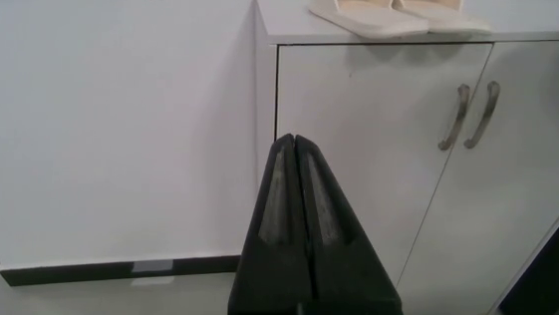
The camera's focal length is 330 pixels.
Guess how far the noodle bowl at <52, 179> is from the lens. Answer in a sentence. I can't see the noodle bowl here.
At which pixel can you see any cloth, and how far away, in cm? The camera can't see the cloth from here.
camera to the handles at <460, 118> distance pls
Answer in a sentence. Along the camera's viewing axis, the handles at <460, 118> is 16 cm out.
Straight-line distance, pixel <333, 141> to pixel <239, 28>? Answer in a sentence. The Euclidean distance from pixel <333, 141> to pixel <239, 28> measures 11 cm.
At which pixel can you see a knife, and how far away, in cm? The camera can't see the knife from here.
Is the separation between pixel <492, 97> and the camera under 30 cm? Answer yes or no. Yes.
